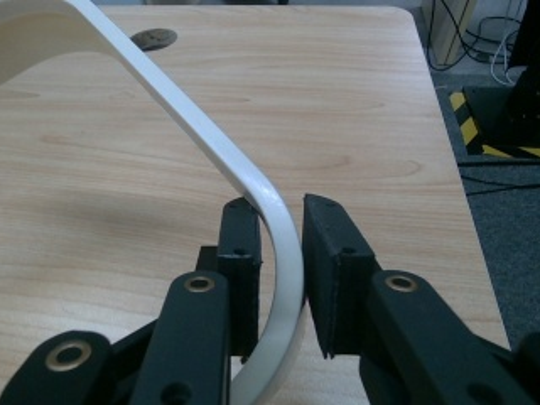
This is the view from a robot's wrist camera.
What is the distance between the camera and the white handle located at column 264, row 198? 97 mm.
Please tell me the depth of the spot at column 491, row 250 as seen from the camera. 902 mm.
So how much further back is the spot at column 491, row 19 than the spot at column 29, row 323, then? 1471 mm.
Quick one: depth of the spot at column 5, row 365? 151 mm.
i need the depth for the spot at column 198, row 151 240 mm.
Where along the depth axis is the spot at column 122, row 26, counting from the camera? 377 mm.
